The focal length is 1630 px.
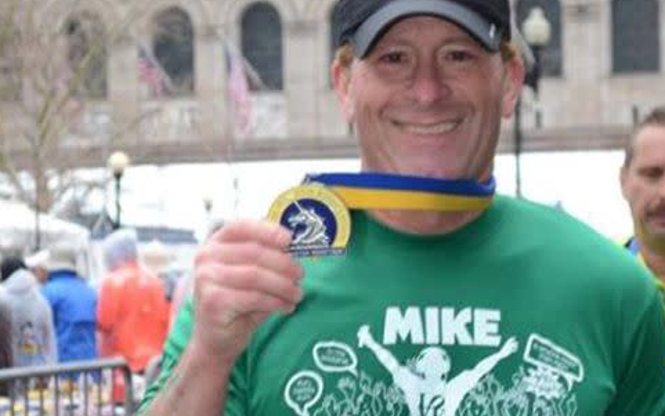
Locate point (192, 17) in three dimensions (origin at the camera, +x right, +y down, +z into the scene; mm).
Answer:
(-3746, -5120, 43719)

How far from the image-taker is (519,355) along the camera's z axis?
2.25m

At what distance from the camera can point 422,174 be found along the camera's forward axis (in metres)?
2.31

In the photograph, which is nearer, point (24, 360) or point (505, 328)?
point (505, 328)

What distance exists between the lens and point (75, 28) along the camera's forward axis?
40.5 meters

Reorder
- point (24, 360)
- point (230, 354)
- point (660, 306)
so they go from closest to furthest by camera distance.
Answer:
point (230, 354) → point (660, 306) → point (24, 360)

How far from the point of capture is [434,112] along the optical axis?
7.58ft

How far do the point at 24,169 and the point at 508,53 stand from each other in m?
37.8

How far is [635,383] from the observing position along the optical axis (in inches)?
96.0

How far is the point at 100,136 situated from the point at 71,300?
88.0 ft

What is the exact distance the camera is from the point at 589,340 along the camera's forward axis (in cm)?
233

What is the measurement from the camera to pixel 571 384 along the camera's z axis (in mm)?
2258

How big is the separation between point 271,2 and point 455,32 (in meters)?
41.4

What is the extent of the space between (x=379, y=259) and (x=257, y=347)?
0.70 ft

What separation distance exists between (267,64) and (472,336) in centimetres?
4229

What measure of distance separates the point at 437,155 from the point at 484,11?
0.21m

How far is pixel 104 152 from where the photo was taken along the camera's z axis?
3798cm

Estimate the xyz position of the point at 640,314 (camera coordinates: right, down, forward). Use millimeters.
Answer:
(459, 159, 2417)

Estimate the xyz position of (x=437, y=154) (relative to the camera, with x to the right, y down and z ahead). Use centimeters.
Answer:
(15, -8, 232)

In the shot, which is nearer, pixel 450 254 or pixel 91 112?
pixel 450 254

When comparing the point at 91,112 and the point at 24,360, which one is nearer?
the point at 24,360

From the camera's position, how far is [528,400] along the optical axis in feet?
7.31

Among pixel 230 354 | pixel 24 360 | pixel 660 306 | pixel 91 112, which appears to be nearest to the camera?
pixel 230 354
